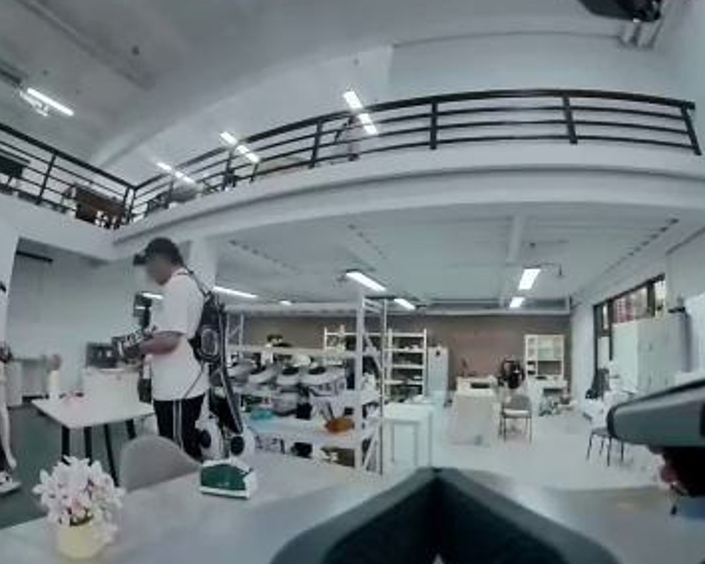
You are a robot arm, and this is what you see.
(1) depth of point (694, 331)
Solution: 149.8 cm
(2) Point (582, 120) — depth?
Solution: 213.6 cm
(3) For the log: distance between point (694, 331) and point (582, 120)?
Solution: 225.0 cm
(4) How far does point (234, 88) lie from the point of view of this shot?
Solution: 432.6 cm
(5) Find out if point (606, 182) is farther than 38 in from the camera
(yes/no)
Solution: yes
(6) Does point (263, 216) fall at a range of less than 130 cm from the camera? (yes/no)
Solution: no
